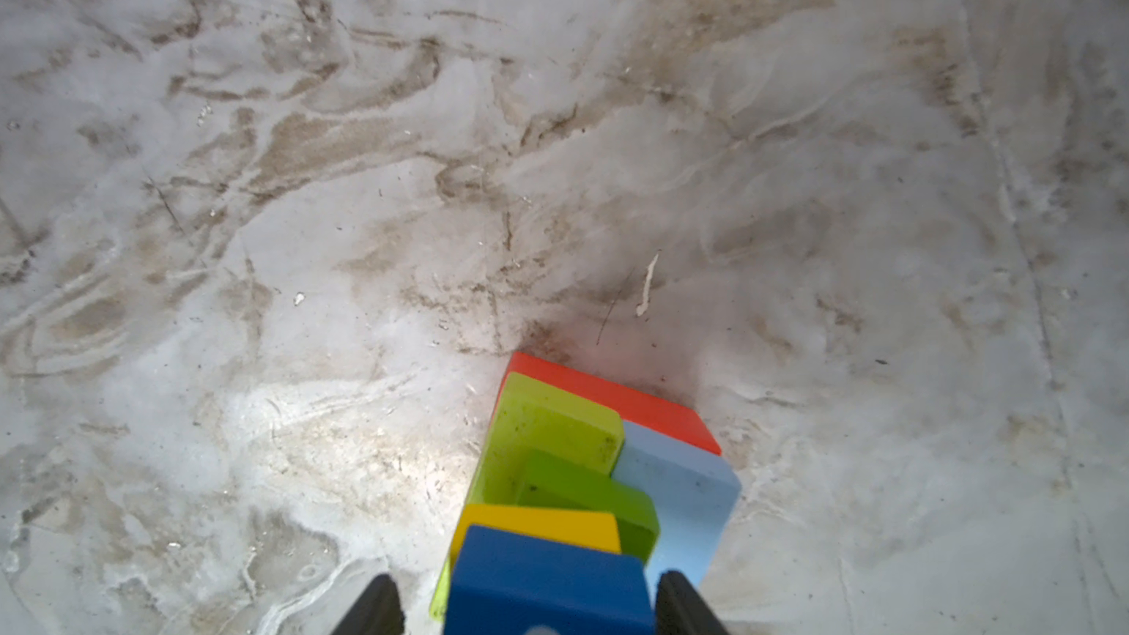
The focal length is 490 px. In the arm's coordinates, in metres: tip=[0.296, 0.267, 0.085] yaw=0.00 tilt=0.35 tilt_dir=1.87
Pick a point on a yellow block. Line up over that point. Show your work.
Yellow block: at (535, 527)
Where the gripper would land: (522, 600)
Offset right in the image ≈ 0.003 m
Offset up in the image ≈ 0.015 m
Image right, in the arm's axes = (cos(yaw), sin(yaw)) = (cos(0.00), sin(0.00)) = (1.000, 0.000)
Image up, in the arm's axes = (-sin(yaw), cos(yaw)) = (0.000, 1.000)
Move = offset right · image right + offset up · image up = 0.003 · (1.000, 0.000) + 0.015 · (0.000, 1.000) = (0.003, 0.015) m
Goal = tip + move = (0.296, 0.267) + (0.003, 0.015) = (0.299, 0.282) m
Length of the move = √(0.003² + 0.015²) = 0.015 m
Lined up before moving (within 0.02 m)? 0.015 < 0.02, so yes
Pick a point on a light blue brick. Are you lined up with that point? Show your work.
Light blue brick: at (680, 492)
Where the gripper would land: (522, 600)
Offset right in the image ≈ 0.034 m
Offset up in the image ≈ 0.010 m
Image right, in the arm's axes = (cos(yaw), sin(yaw)) = (cos(0.00), sin(0.00)) = (1.000, 0.000)
Image up, in the arm's axes = (-sin(yaw), cos(yaw)) = (0.000, 1.000)
Move = offset right · image right + offset up · image up = 0.034 · (1.000, 0.000) + 0.010 · (0.000, 1.000) = (0.034, 0.010) m
Goal = tip + move = (0.296, 0.267) + (0.034, 0.010) = (0.330, 0.277) m
Length of the move = √(0.034² + 0.010²) = 0.035 m
Lined up (within 0.02 m)? 0.035 ≥ 0.02, so no
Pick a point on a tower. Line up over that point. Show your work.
Tower: at (597, 461)
Where the gripper would land: (522, 600)
Offset right in the image ≈ 0.015 m
Offset up in the image ≈ 0.017 m
Image right, in the arm's axes = (cos(yaw), sin(yaw)) = (cos(0.00), sin(0.00)) = (1.000, 0.000)
Image up, in the arm's axes = (-sin(yaw), cos(yaw)) = (0.000, 1.000)
Move = offset right · image right + offset up · image up = 0.015 · (1.000, 0.000) + 0.017 · (0.000, 1.000) = (0.015, 0.017) m
Goal = tip + move = (0.296, 0.267) + (0.015, 0.017) = (0.311, 0.284) m
Length of the move = √(0.015² + 0.017²) = 0.023 m
Lined up before moving (within 0.02 m)? 0.023 ≥ 0.02, so no
